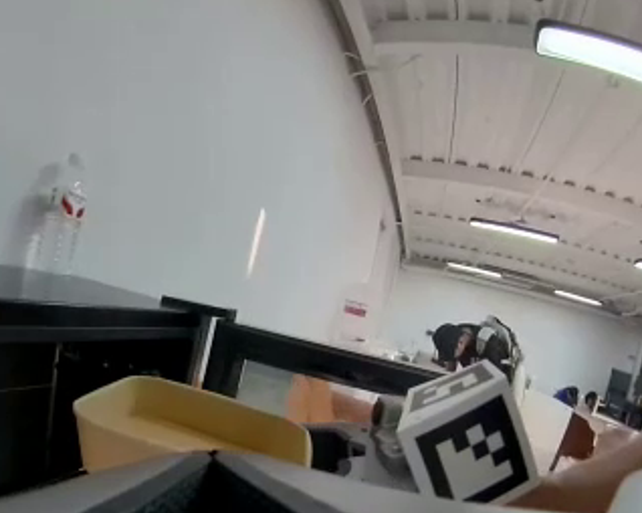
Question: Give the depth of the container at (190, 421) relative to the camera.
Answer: about 0.24 metres

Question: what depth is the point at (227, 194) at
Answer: about 0.96 metres

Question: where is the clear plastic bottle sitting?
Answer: on the black surface

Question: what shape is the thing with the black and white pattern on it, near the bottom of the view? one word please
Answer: cube

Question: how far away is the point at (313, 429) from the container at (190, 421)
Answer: about 0.12 metres

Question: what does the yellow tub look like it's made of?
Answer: it looks like it's made of plastic.

